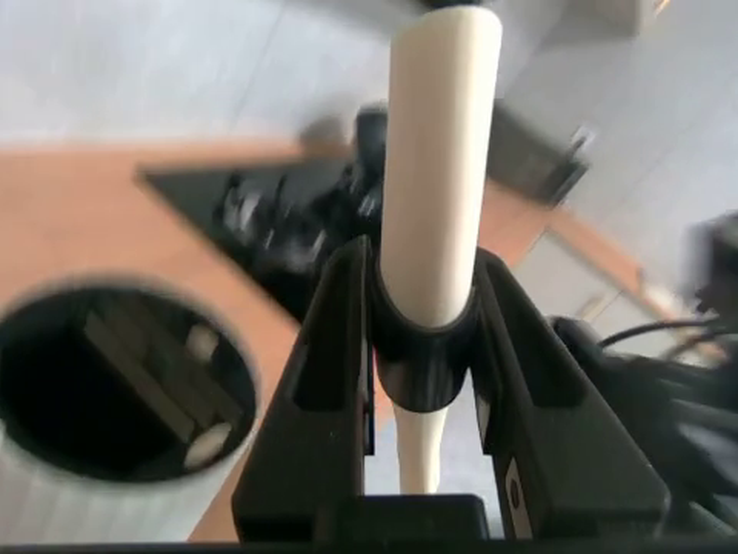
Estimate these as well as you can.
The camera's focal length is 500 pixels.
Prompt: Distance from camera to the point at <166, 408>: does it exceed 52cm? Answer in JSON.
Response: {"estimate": false}

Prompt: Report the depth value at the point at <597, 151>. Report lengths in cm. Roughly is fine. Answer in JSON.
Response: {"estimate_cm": 198}

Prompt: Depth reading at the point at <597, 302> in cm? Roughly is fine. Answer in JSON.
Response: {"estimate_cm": 160}

